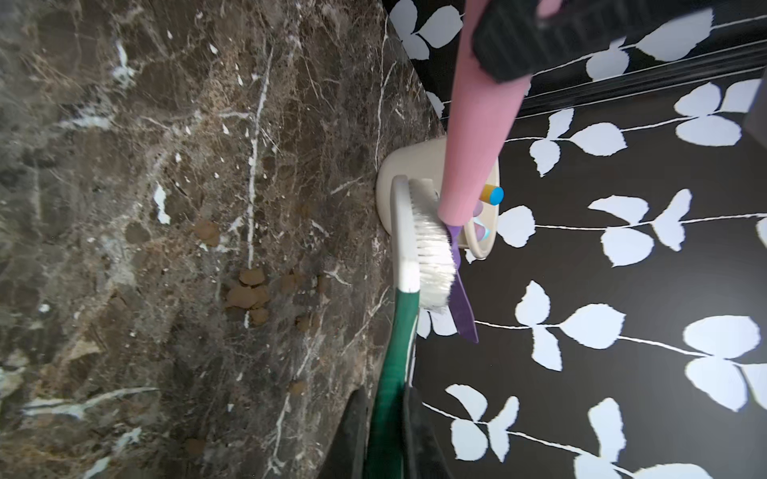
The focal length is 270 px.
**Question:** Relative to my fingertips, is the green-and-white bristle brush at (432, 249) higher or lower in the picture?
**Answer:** higher

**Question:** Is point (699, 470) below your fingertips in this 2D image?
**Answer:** yes

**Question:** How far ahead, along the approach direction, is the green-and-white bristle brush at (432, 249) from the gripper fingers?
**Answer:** 50mm

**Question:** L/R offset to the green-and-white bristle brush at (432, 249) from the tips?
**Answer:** 24mm to the right

